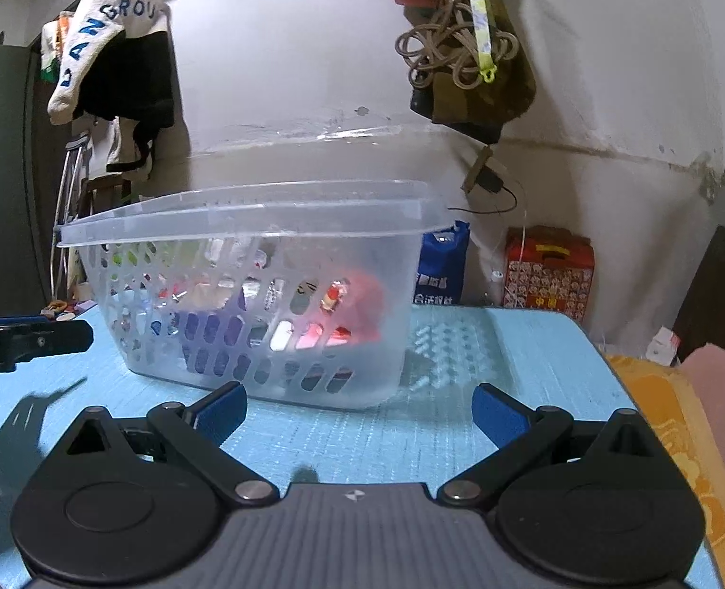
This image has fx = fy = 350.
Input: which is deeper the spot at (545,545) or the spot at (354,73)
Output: The spot at (354,73), by depth.
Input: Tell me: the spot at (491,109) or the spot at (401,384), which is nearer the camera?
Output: Closer: the spot at (401,384)
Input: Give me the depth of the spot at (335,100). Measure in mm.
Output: Around 914 millimeters.
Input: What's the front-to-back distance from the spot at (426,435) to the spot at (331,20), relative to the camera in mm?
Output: 631 millimeters more distance.
